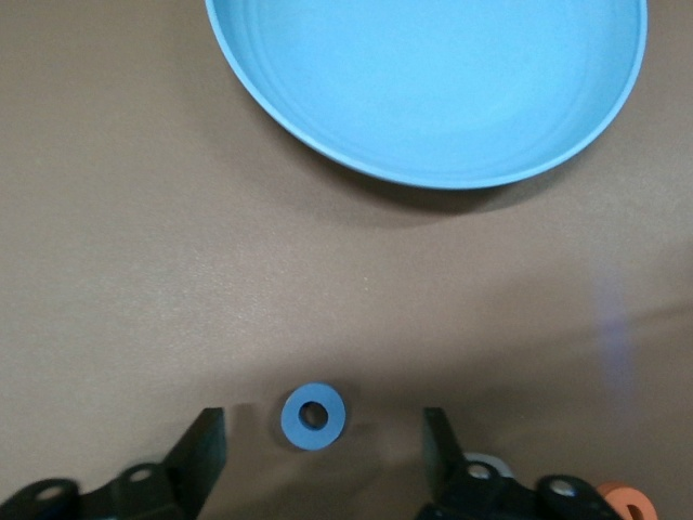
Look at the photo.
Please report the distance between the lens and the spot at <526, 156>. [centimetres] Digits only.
18.4
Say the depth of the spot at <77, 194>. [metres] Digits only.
0.175
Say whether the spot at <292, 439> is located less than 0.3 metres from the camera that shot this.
Yes
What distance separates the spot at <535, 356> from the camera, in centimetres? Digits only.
18.2
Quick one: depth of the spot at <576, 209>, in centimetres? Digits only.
19.8
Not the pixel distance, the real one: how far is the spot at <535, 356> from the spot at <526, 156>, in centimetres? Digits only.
8.8
